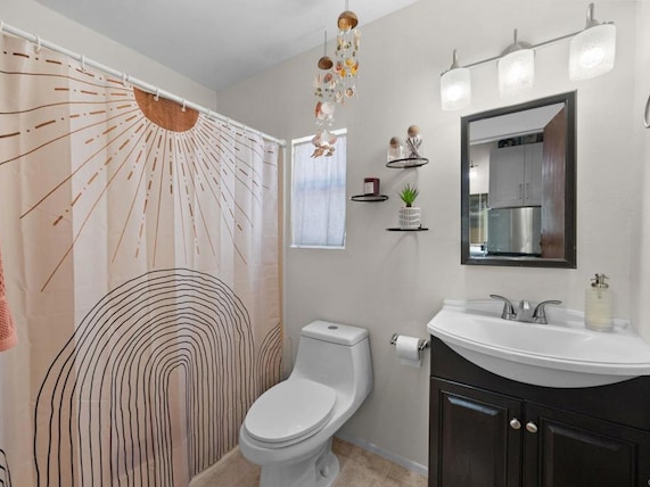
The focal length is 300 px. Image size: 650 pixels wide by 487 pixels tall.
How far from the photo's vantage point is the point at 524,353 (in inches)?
38.0

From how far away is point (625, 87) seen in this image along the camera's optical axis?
45.4 inches

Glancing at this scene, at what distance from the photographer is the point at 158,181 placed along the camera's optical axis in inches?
53.9

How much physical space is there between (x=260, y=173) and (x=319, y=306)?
92cm

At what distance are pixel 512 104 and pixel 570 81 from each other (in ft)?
0.66

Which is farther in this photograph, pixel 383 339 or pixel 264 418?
pixel 383 339

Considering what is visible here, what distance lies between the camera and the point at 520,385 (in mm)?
1051

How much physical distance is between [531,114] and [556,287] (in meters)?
0.75

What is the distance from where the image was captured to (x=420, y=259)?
1556 millimetres

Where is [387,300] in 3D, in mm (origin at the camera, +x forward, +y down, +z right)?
(1661, 319, 344)

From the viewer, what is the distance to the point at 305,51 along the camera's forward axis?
1.91 meters

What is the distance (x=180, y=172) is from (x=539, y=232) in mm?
1667

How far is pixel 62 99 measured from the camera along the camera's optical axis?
3.46 feet

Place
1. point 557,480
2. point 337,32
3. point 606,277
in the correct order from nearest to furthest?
point 557,480 → point 606,277 → point 337,32

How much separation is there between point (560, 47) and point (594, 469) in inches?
60.6

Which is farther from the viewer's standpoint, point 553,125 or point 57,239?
point 553,125

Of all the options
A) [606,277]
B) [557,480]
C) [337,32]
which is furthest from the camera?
[337,32]

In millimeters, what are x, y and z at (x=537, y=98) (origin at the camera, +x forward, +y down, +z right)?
(1293, -617, 904)

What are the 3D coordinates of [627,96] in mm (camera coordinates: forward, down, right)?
(1151, -554, 1138)

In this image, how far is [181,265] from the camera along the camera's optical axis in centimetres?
147

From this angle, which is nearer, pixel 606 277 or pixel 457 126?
pixel 606 277

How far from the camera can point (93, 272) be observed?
3.78 feet

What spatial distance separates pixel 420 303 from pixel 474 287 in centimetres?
27
